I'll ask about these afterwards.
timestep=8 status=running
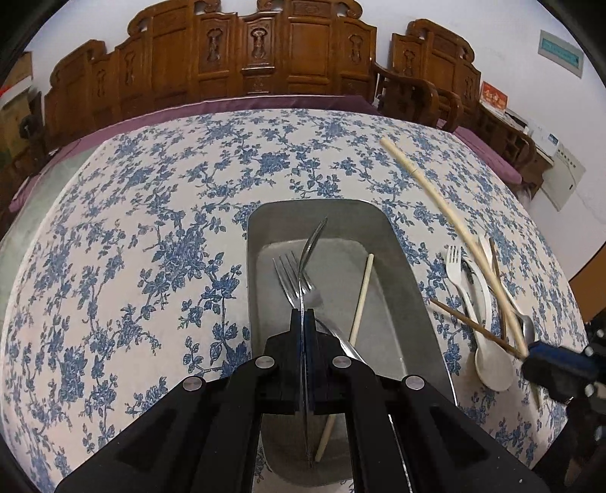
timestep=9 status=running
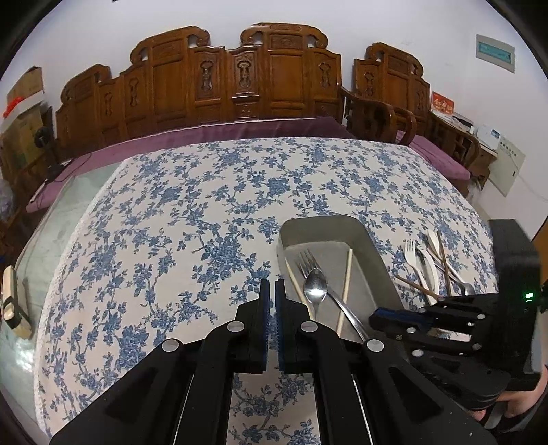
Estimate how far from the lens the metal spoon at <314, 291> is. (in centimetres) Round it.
25

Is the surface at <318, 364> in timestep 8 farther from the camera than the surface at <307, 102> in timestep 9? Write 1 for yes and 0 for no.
0

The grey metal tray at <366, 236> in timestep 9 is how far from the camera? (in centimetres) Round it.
27

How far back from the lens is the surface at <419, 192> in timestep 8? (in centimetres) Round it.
32

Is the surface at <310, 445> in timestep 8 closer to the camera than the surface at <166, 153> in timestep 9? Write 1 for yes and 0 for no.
1

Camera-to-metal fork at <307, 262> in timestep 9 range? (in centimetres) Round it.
30

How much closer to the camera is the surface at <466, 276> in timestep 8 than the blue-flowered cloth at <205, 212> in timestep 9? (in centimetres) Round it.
14

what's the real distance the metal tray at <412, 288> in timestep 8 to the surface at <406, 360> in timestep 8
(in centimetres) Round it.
6

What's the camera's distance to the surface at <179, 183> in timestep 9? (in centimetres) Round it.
43

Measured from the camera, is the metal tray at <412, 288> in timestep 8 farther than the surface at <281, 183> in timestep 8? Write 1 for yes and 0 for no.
0

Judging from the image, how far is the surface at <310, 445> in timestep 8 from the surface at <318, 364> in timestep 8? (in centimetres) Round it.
11

